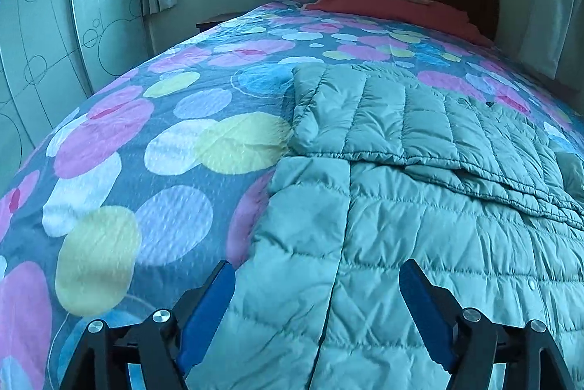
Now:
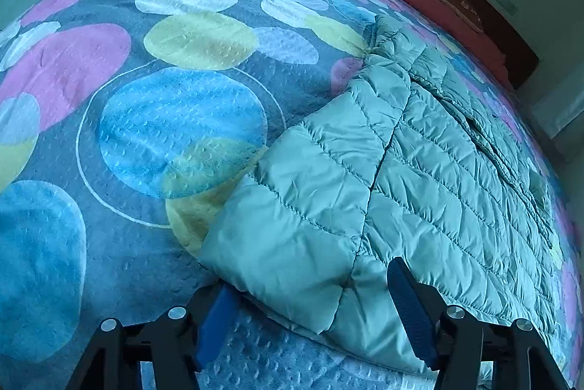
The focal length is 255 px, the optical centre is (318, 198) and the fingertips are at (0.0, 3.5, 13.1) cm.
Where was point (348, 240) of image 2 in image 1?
out of view
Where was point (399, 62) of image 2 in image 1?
[324, 148]
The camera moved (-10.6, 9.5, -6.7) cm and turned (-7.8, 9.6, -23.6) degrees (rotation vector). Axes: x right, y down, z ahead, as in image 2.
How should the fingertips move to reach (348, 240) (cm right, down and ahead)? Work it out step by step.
Same point in image 1: out of view, so can't triangulate
Estimated depth: about 13.3 cm
Right of the camera = (x - centre x) * depth / focal length = (348 - 318) * 13.3 / 255 = 1.6 cm
Down from the camera = (y - centre y) * depth / focal length = (240 - 198) * 13.3 / 255 = 2.2 cm
From the fingertips = (right, down, depth) - fingertips = (1.6, 2.2, 13.3) - (0.0, 3.5, 13.1) = (1.6, -1.3, 0.2) cm
Between the fingers? maybe
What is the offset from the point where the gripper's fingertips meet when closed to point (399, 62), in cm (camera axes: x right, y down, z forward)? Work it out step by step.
Same point in image 1: (324, 148)
Lens distortion: too large to triangulate
Estimated depth: about 27.0 cm
Right of the camera: about 10.1 cm
Down from the camera: about -16.7 cm
From the fingertips = (right, down, depth) - fingertips = (10.1, -16.7, 27.0) - (0.0, 3.5, 13.1) = (10.1, -20.2, 13.9) cm
Between the fingers? no
